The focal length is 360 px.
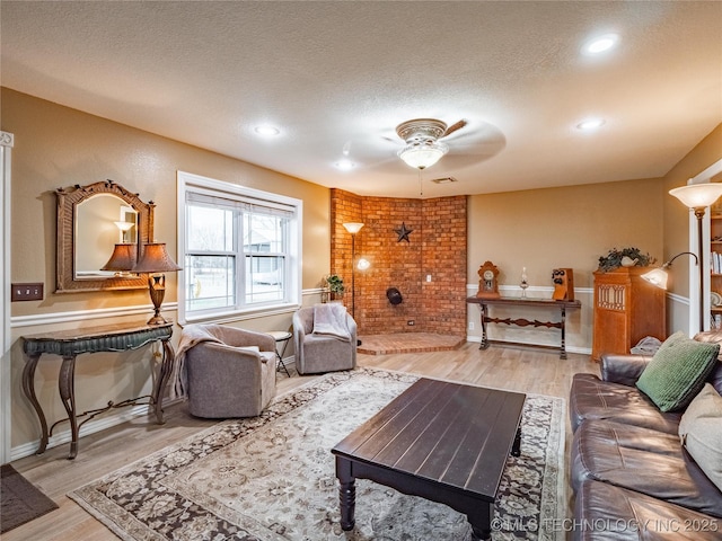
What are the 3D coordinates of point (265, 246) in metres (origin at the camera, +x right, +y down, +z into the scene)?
(-1.24, -0.31, 4.67)

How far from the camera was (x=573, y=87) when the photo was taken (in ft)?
7.80

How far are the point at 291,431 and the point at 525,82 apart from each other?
296 centimetres

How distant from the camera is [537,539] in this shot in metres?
1.69

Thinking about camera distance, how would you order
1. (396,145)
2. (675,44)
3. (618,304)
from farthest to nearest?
(618,304) > (396,145) > (675,44)

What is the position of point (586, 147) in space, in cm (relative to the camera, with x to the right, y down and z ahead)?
(222, -122, 355)

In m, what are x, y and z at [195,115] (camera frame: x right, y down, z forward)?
(-1.31, -1.23, 2.85)

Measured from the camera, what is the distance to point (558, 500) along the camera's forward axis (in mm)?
1953

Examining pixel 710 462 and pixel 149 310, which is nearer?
pixel 710 462

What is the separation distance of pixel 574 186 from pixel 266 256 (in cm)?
454

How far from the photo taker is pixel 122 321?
3033 mm

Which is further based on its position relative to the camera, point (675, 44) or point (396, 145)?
point (396, 145)

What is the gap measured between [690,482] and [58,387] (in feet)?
12.2

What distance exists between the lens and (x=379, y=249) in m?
6.30

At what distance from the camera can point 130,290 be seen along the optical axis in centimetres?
309

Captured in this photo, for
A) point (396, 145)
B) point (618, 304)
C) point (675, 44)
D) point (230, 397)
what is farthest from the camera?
point (618, 304)

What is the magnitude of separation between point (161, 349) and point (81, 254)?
41.4 inches

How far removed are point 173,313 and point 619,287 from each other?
5158mm

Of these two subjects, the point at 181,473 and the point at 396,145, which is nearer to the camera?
the point at 181,473

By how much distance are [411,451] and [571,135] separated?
3.06 meters

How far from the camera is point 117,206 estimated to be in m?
3.00

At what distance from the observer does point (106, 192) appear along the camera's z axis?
2910mm

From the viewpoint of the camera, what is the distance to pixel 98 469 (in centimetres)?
229
